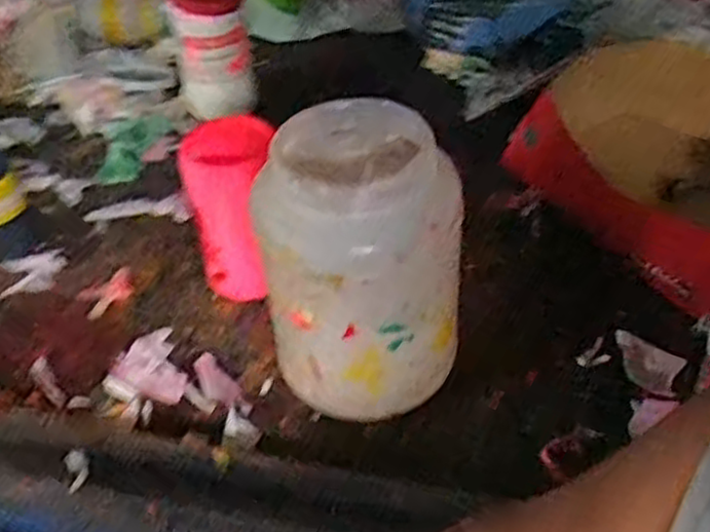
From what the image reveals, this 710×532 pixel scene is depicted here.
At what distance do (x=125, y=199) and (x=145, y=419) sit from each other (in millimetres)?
325

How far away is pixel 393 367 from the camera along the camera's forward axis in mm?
614

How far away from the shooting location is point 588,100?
3.044 ft

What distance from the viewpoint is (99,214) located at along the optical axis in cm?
90.8

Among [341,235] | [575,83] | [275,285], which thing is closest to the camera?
[341,235]

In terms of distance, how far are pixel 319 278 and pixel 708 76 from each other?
1.764 feet

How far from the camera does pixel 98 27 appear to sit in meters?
1.194

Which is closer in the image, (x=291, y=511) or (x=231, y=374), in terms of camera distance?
(x=291, y=511)

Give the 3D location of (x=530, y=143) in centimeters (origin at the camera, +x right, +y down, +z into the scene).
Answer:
(16.8, -11.7, 73.1)

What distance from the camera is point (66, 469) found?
0.653 m

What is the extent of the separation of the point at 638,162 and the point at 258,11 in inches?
22.76

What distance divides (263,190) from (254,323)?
24.4 cm

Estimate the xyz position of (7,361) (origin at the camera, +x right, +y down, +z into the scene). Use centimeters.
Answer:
(-34.6, 9.5, 76.2)

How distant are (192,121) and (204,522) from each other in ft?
1.830

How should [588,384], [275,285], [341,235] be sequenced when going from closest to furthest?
[341,235] → [275,285] → [588,384]

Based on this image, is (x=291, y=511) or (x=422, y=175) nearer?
(x=422, y=175)

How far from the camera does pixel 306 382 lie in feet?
2.091

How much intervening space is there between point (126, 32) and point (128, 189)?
1.190 ft

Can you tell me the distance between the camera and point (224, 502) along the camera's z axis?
0.651 m

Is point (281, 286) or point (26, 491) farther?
point (26, 491)

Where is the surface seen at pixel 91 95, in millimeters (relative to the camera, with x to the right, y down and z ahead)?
(-356, -232, 1036)

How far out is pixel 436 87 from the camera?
1.241 metres

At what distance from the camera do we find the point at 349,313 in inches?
22.16
